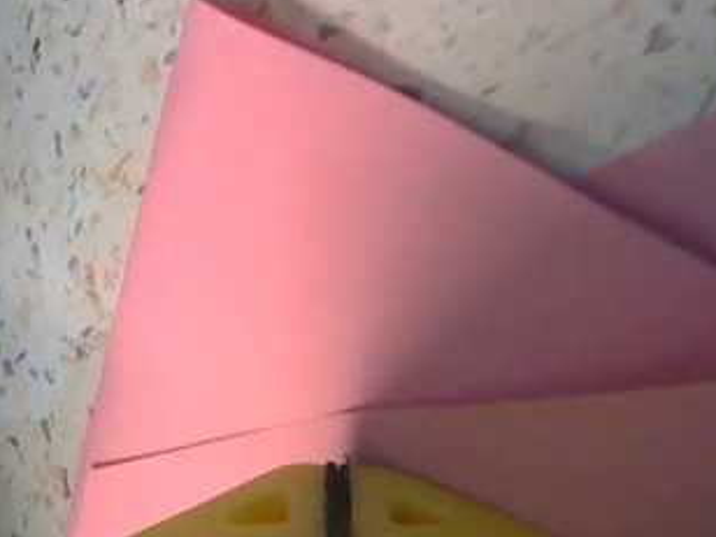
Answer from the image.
In this picture, how far from the camera is pixel 177,282? Give it in cm. Roughly is fine. Answer in a sentence.
In camera coordinates, pixel 177,282 has a depth of 11 cm.
Can you see whether pixel 491,201 or pixel 77,326 is farther from the camera? Answer in a sentence.
Between pixel 491,201 and pixel 77,326, the greater distance from the camera belongs to pixel 77,326.
I need to know which is nearer the camera, pixel 56,505 or pixel 631,24. Answer in a sentence.
Looking at pixel 56,505 and pixel 631,24, what sits nearer the lens is pixel 631,24.
What's the camera depth reading for pixel 105,59? Give it in cm. Roughly is fine. Answer in a sentence.
The estimated depth of pixel 105,59 from the camera is 12 cm.
What's the 3D distance pixel 105,59 to pixel 177,282? Give it in cm. Roughly is fine. Answer in a sentence.
Pixel 177,282 lies at a distance from pixel 105,59 of about 3 cm.
What's the camera depth reading for pixel 101,215? Give it in cm. Roughly is fine. Answer in a sentence.
The depth of pixel 101,215 is 12 cm.
